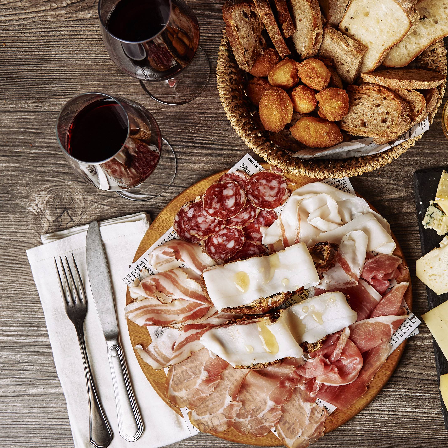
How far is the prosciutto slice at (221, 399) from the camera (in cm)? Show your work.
Edge pixels: (249, 369), (200, 430)
Actual span ≈ 8.0 cm
Span in pixels = √((249 − 200)² + (430 − 369)²) = 78 px
Focal length ≈ 810 px
Distance from the camera = focal length × actual span / span in pixels = 810 × 8.0 / 78 = 83.1 cm
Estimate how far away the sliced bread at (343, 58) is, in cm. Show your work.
Edge pixels: (325, 25), (351, 83)
Actual span ≈ 6.1 cm
Span in pixels = √((351 − 325)² + (83 − 25)²) = 64 px
Distance from the camera = focal length × actual span / span in pixels = 810 × 6.1 / 64 = 77.2 cm
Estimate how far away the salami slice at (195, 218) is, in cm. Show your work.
Edge pixels: (185, 204), (215, 233)
Actual span ≈ 4.3 cm
Span in pixels = √((215 − 185)² + (233 − 204)²) = 42 px
Distance from the camera = focal length × actual span / span in pixels = 810 × 4.3 / 42 = 82.9 cm
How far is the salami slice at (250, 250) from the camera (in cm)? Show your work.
Edge pixels: (229, 259), (268, 250)
Actual span ≈ 4.1 cm
Span in pixels = √((268 − 229)² + (259 − 250)²) = 40 px
Distance from the camera = focal length × actual span / span in pixels = 810 × 4.1 / 40 = 83.0 cm
